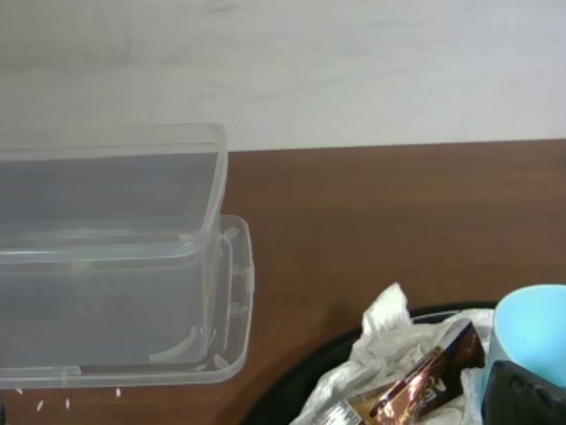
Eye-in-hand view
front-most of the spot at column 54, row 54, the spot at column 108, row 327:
The spot at column 108, row 327
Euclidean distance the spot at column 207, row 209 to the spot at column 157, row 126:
35.8 cm
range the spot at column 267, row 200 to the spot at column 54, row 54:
30.7 cm
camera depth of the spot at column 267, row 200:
52.0 cm
